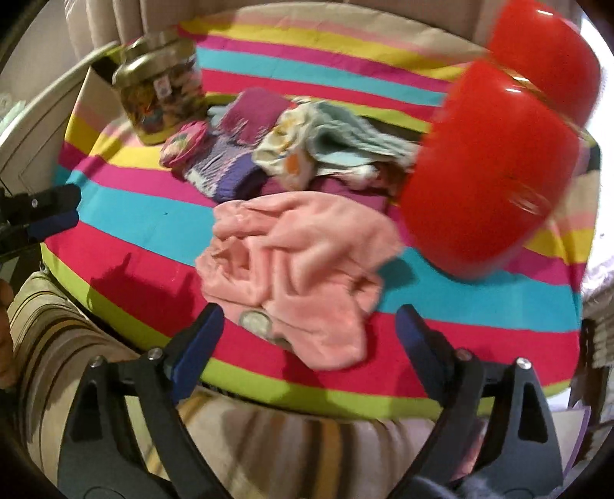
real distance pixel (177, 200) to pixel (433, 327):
11.3 in
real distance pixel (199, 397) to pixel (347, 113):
9.8 in
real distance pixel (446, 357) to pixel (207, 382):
6.6 in
